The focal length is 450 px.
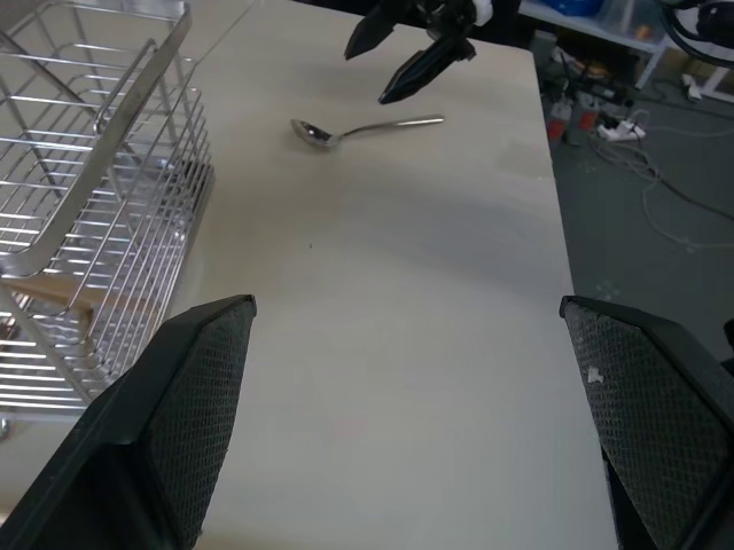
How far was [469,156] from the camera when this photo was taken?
0.444m

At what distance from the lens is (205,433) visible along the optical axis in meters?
0.075

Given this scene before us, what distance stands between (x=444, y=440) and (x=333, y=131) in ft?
0.988

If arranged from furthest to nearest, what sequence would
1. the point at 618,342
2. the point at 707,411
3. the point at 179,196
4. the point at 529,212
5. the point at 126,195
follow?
the point at 529,212 > the point at 179,196 > the point at 126,195 > the point at 618,342 > the point at 707,411

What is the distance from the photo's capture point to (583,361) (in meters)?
0.094

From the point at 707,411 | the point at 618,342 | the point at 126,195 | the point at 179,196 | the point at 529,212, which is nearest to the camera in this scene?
the point at 707,411

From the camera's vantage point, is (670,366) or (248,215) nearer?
(670,366)

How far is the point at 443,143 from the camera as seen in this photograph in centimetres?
45.0

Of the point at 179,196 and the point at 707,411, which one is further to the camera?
the point at 179,196

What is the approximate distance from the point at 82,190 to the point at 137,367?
5.11 inches

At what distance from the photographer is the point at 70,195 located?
161mm

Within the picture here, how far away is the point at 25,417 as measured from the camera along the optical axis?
0.232 meters

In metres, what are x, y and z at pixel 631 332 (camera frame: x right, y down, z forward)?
(0.045, 0.010, 0.077)

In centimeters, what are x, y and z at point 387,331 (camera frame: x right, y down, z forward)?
(1.3, 3.7, 29.9)

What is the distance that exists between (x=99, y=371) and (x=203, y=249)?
0.118 m

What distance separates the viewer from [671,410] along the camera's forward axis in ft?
0.219

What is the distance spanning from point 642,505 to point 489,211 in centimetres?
33.8

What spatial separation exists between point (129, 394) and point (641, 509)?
8.2 centimetres

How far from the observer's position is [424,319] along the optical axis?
30.9 cm

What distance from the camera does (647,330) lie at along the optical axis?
7.4cm

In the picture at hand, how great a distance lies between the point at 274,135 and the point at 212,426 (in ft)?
1.238

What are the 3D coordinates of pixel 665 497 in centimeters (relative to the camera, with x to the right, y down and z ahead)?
(4.5, 3.4, 6.8)

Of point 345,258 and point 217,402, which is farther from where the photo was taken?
point 345,258
